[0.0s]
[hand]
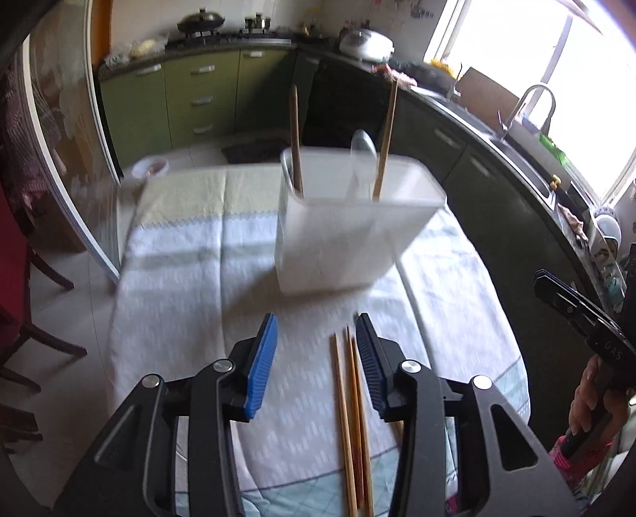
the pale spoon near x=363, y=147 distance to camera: 20 centimeters
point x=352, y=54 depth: 104 centimeters
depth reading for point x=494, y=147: 67 centimeters
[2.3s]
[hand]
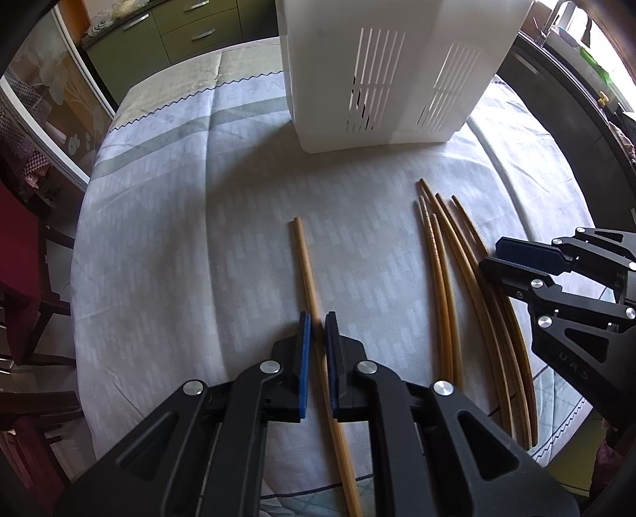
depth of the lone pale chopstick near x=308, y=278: 13 centimeters
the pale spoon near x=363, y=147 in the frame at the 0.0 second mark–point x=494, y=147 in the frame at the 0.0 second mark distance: 86 centimeters
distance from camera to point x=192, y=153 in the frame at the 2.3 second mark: 16 centimeters
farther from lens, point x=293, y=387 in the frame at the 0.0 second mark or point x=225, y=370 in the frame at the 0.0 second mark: point x=293, y=387 in the frame at the 0.0 second mark
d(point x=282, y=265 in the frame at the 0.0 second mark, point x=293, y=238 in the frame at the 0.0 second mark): 5 centimeters
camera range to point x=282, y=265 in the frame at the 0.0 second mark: 23 centimeters
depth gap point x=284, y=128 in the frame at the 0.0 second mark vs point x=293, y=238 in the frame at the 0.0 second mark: 155 centimeters
